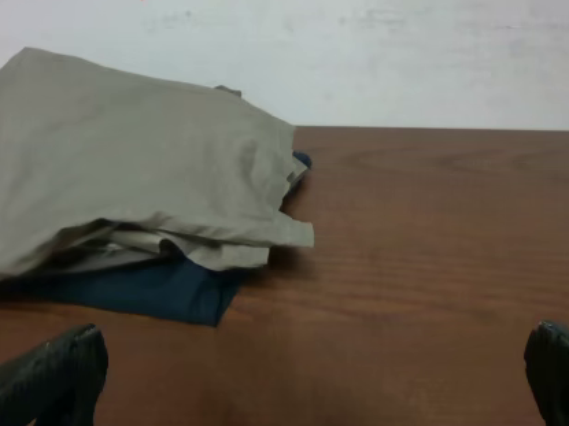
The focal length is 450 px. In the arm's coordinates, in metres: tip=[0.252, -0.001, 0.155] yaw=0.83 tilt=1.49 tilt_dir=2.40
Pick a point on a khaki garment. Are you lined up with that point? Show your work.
Khaki garment: at (82, 141)
Going straight down, the gripper lands: below the picture
Offset right in the picture ~ -0.184 m
Offset up in the picture ~ 0.255 m
Picture right, in the arm's axes = (cos(yaw), sin(yaw)) = (cos(0.83), sin(0.83)) = (0.675, 0.738)
Picture up, in the arm's axes = (-sin(yaw), cos(yaw)) = (-0.738, 0.675)
Move = offset right * picture right + offset up * picture up = -0.184 * (0.675, 0.738) + 0.255 * (-0.738, 0.675) = (-0.312, 0.036) m
Goal = tip + move = (0.252, -0.001) + (-0.312, 0.036) = (-0.060, 0.035) m
Length of the move = sqrt((-0.312)**2 + 0.036**2) = 0.314 m
Lined up (within 0.02 m)? 0.314 >= 0.02, so no
